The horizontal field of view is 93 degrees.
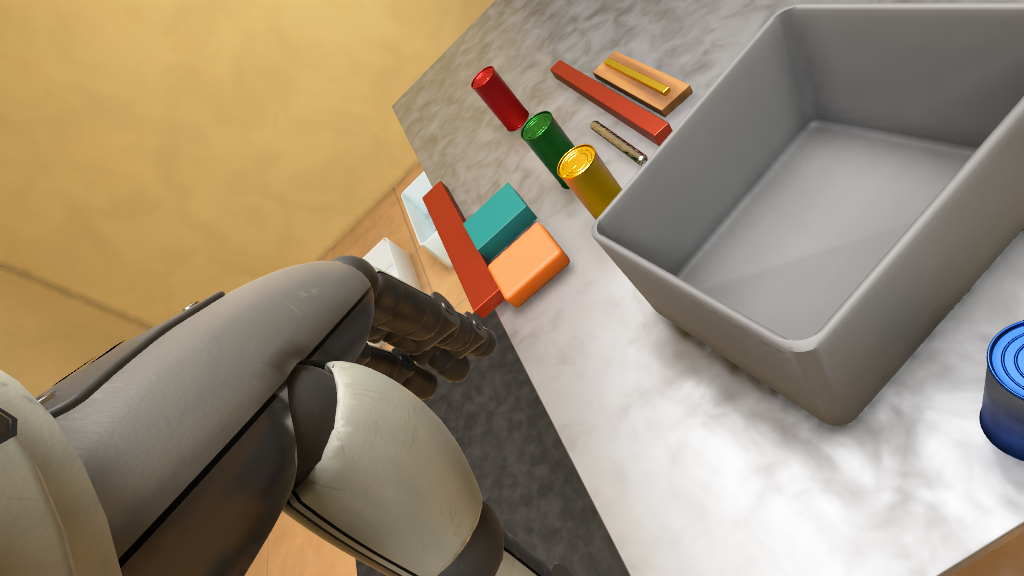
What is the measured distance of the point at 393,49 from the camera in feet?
9.18

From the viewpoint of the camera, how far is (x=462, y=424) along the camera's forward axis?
6.003 feet

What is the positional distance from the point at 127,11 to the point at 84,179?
93.7cm

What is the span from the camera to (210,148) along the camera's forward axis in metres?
2.78

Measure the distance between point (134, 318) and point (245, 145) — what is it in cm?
142.9

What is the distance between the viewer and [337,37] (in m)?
2.67

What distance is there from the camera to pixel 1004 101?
444 mm

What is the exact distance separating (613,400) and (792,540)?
0.763ft

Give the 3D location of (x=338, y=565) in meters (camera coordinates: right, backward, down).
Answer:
(-0.659, -1.866, 1.054)

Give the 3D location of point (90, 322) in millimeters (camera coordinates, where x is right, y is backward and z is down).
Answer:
(-2531, -2950, 207)

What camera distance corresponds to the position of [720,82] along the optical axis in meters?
0.53

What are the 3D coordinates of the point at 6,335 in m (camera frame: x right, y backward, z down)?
(-2.597, -2.525, 0.244)

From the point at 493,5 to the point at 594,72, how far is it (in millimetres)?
784

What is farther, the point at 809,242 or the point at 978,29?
the point at 809,242

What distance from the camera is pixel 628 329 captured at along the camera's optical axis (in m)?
0.66

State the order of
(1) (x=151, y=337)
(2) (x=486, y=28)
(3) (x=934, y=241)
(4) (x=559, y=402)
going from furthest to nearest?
(2) (x=486, y=28) → (4) (x=559, y=402) → (3) (x=934, y=241) → (1) (x=151, y=337)

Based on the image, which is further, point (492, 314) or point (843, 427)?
point (492, 314)

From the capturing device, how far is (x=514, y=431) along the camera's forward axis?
1.67m

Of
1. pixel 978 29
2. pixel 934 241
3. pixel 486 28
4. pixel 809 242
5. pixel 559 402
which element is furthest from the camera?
pixel 486 28

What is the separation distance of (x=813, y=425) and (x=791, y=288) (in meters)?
0.15

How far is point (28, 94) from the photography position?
237.3cm

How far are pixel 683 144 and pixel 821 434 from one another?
0.33 meters

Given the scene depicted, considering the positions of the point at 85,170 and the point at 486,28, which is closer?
the point at 486,28
